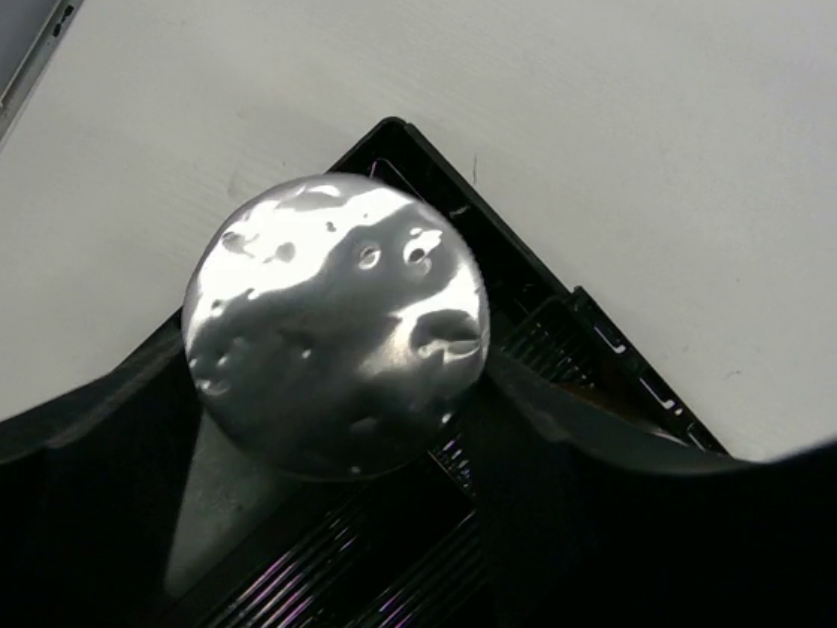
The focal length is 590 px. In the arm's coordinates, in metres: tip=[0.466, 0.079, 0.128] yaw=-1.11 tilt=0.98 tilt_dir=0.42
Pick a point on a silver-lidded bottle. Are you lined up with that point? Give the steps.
Silver-lidded bottle: pixel (337, 322)
Going straight down, the gripper lands at: (331, 345)
Gap right in the image ~ 0.000 m
Gap up in the image ~ 0.004 m
Image right, in the arm's axes = (cos(yaw), sin(yaw)) = (cos(-1.11), sin(-1.11)) = (0.445, -0.896)
Image up, in the arm's axes = (-sin(yaw), cos(yaw)) = (0.896, 0.445)
Move = gap right * image right + gap up * image up = 0.000 * (0.445, -0.896) + 0.004 * (0.896, 0.445) = (0.004, 0.002) m
Goal = tip + move = (0.466, 0.079) + (0.004, 0.002) = (0.470, 0.081) m
Length of the move = sqrt(0.004**2 + 0.002**2) = 0.004 m
Lined up (within 0.02 m)? 0.004 < 0.02, so yes
